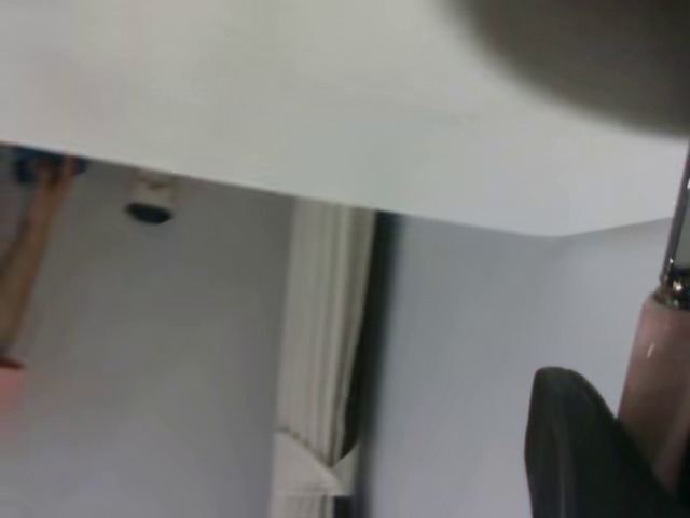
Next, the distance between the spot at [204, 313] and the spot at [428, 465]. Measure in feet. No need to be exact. Just about 2 ft.
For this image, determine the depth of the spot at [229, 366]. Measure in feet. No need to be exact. 4 ft or so.
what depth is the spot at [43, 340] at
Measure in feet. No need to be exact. Roughly 4 ft from the viewpoint.
